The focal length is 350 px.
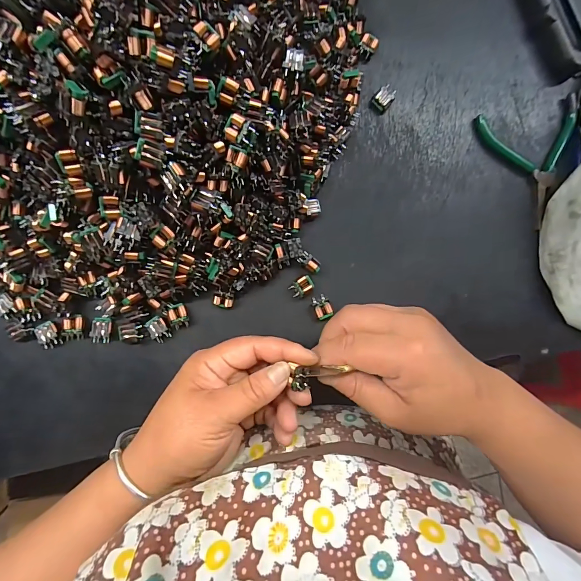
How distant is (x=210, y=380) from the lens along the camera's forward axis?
217mm

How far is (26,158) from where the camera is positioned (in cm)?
20.1

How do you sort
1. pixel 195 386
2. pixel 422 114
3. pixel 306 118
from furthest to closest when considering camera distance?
pixel 422 114
pixel 306 118
pixel 195 386

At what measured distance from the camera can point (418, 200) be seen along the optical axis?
0.309 m

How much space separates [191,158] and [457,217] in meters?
0.234

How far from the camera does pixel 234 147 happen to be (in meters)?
0.226

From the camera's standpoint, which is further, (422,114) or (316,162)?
(422,114)

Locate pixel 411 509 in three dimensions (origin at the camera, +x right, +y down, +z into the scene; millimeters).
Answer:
(60, 109, 171)

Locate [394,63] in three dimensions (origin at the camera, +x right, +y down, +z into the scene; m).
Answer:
(0.092, -0.200, 0.304)

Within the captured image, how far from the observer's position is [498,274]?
31.6cm

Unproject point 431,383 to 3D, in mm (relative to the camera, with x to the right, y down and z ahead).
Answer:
(81, 53, 197)

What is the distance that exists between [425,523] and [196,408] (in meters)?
0.132

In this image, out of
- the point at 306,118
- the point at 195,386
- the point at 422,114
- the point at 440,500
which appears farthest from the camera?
the point at 422,114

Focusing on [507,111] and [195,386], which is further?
[507,111]

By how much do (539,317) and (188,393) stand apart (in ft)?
1.035

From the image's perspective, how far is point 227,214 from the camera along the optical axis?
9.99 inches

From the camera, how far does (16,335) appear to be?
26.4cm

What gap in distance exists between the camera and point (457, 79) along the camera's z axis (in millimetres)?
311

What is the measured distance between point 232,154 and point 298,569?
23.2cm

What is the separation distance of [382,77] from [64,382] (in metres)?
0.368

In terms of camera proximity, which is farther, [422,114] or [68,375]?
[422,114]

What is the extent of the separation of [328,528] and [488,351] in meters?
0.230

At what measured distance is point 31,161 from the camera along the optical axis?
20.2 centimetres
